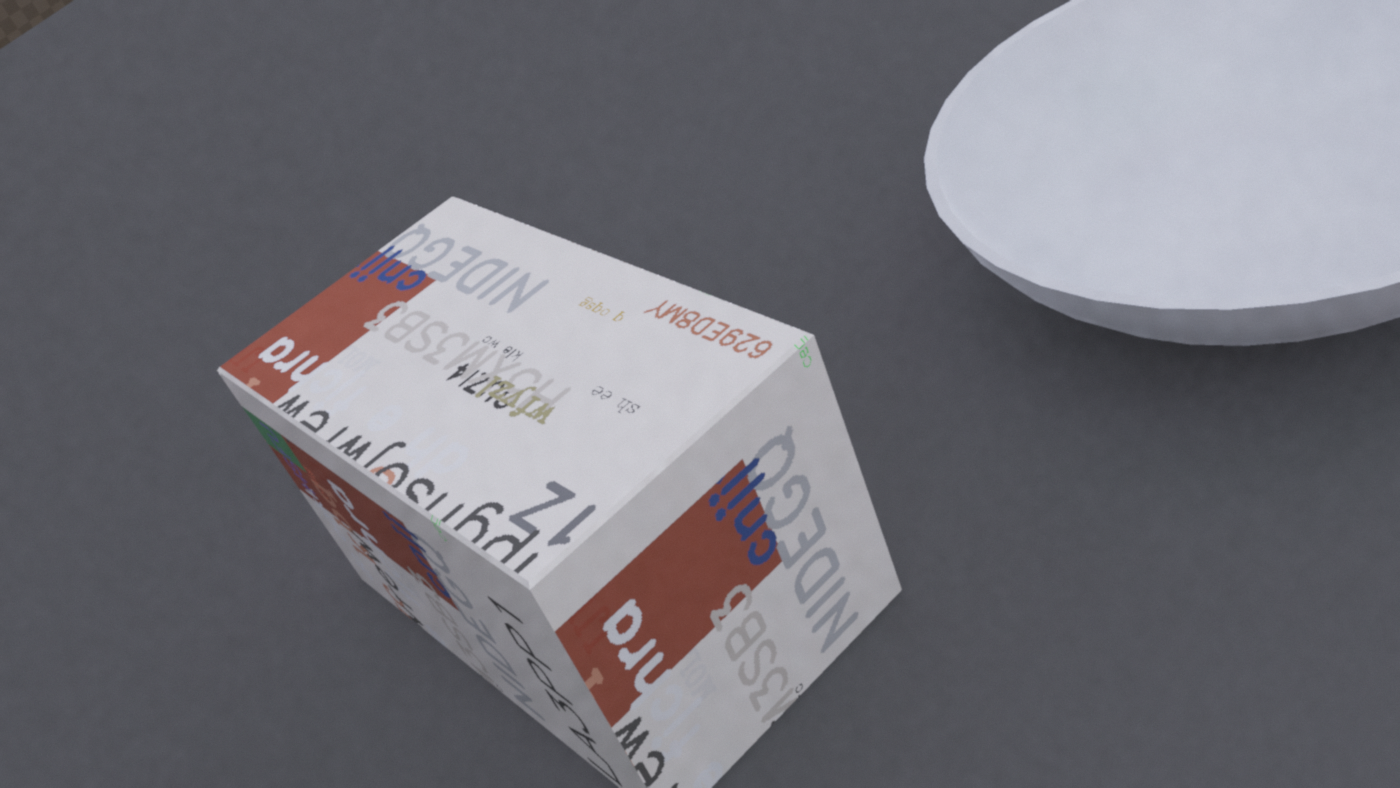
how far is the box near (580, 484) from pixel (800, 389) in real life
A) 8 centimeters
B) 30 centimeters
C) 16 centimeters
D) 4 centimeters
D
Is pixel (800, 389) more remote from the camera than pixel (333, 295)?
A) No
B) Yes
A
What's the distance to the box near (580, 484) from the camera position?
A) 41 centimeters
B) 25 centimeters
B
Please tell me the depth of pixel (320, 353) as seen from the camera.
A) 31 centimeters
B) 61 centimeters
A
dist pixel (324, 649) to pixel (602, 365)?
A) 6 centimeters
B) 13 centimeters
B
